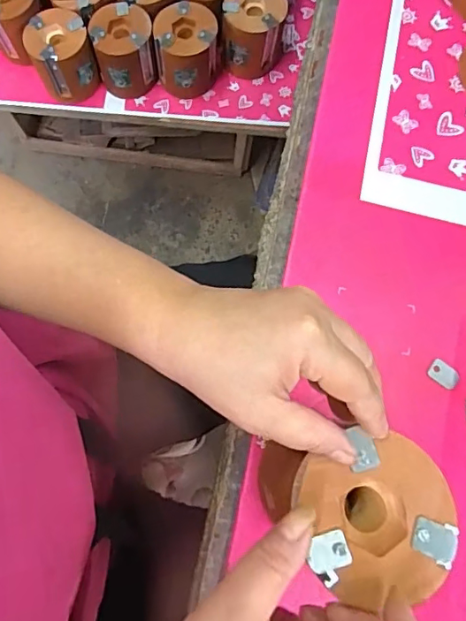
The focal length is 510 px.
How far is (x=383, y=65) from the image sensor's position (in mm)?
422

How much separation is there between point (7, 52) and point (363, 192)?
1.796ft

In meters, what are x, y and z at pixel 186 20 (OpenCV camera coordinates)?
(-0.058, -0.364, 0.570)

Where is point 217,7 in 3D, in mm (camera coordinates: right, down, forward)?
(-19, -385, 578)

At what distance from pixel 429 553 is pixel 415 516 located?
1.6 centimetres

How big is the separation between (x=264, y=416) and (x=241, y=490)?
0.465 ft

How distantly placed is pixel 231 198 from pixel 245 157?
9.9 centimetres

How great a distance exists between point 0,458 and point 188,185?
976 mm

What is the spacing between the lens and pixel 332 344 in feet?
0.78

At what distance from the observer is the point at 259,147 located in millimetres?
1054

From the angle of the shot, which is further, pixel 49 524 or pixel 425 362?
pixel 425 362

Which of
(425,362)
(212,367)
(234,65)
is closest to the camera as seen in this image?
(212,367)

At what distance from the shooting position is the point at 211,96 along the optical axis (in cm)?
66.7

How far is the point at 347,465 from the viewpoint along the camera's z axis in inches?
10.80

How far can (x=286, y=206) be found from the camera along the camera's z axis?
404 mm

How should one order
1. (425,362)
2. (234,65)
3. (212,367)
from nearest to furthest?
(212,367)
(425,362)
(234,65)

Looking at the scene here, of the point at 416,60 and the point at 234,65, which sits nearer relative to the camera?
the point at 416,60

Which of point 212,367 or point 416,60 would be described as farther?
point 416,60

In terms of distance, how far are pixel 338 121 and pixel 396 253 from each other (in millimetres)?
118

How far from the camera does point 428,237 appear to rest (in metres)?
0.41

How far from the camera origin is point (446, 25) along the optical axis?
43.9 centimetres

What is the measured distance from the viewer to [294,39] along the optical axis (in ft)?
2.27

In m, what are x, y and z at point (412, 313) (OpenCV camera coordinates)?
(0.128, -0.006, 0.397)
